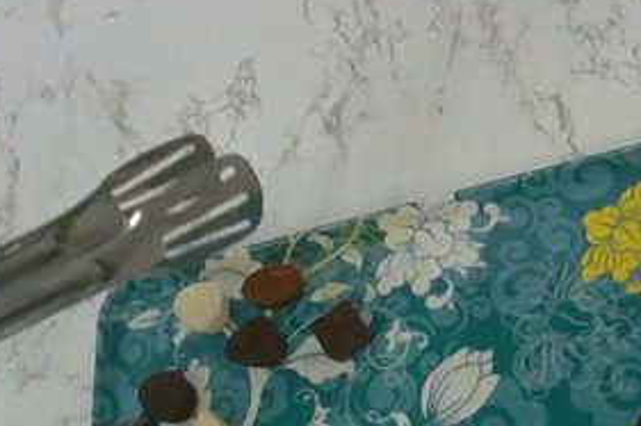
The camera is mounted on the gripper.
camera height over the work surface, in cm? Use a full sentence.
The lens's height over the work surface is 44.4 cm.
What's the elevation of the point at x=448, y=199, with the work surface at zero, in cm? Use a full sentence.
Measured up from the work surface, the point at x=448, y=199 is at 1.6 cm.
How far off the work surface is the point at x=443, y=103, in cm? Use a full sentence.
Measured up from the work surface, the point at x=443, y=103 is at 0.0 cm.
